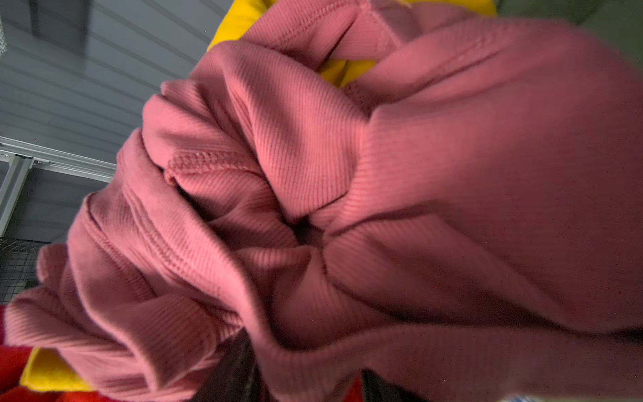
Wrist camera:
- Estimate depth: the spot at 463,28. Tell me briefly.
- Looks like 0.071 m.
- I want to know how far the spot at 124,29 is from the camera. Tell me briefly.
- Roughly 0.349 m.
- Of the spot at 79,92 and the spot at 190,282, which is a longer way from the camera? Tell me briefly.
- The spot at 79,92 is further away.
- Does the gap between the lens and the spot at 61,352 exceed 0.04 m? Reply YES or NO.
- YES
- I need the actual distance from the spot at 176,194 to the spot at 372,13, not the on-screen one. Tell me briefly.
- The distance is about 0.104 m.
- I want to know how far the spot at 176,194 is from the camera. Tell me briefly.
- Roughly 0.091 m from the viewpoint.
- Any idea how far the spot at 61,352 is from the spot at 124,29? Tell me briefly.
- Just about 0.455 m.
